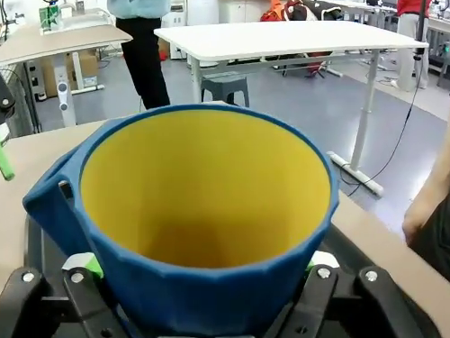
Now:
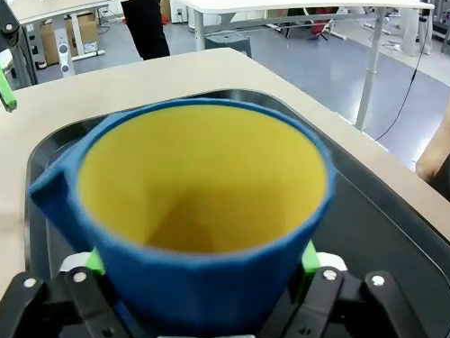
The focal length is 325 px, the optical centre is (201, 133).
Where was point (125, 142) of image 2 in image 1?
moved
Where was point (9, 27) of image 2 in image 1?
[5, 102]
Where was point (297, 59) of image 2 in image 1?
[294, 98]
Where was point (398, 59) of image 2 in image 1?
[394, 94]
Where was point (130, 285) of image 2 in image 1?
on the gripper
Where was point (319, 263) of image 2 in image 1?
on the gripper
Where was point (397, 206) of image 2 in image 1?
hidden
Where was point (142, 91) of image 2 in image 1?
hidden
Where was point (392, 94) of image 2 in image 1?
[388, 131]
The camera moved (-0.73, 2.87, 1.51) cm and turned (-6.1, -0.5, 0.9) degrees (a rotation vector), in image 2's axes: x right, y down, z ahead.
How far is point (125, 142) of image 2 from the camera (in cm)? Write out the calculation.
Same point in image 1: it moved, so can't triangulate
Depth ≈ 11.1 cm
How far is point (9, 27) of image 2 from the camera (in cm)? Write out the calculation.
Same point in image 1: (5, 102)
Lens distortion: too large to triangulate
Depth ≈ 19.2 cm
